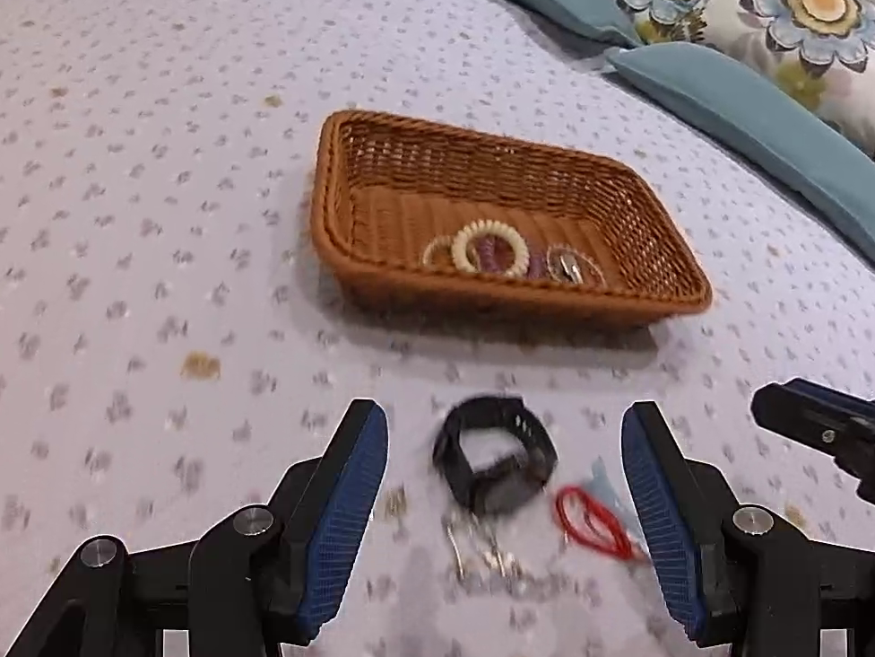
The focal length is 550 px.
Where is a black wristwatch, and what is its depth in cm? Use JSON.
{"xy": [502, 486], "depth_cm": 25.6}
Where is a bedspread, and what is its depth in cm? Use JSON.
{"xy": [114, 328], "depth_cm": 25.1}
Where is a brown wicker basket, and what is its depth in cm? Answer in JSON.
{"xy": [397, 183], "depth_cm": 45.4}
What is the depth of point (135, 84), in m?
0.427
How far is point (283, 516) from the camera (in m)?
0.078
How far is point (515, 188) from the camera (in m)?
0.487
